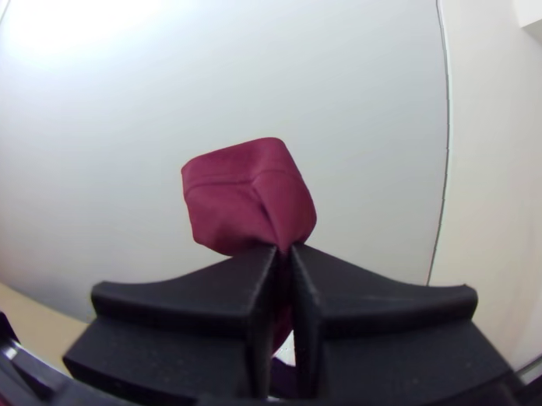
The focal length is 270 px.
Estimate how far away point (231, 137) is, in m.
0.640
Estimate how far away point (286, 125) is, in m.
0.654
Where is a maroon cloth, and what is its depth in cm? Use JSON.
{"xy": [251, 206], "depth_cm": 10.8}
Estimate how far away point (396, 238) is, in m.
0.714
